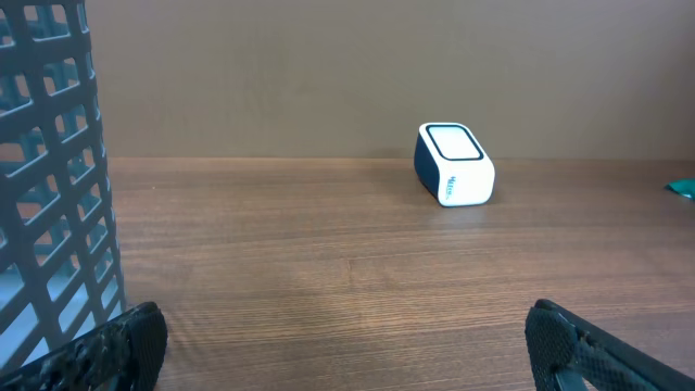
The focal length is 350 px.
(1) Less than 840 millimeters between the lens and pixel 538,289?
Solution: yes
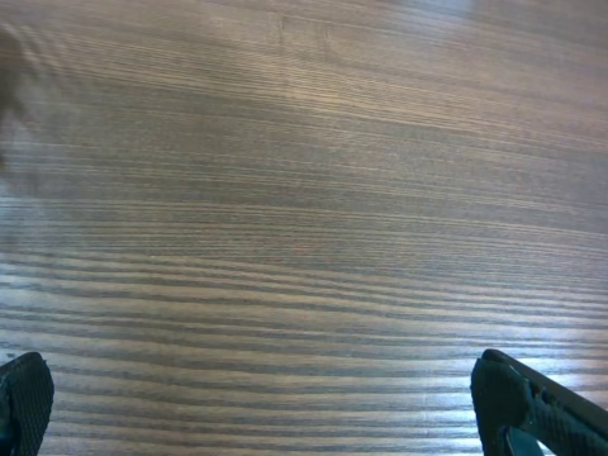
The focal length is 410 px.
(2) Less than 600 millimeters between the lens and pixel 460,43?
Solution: yes
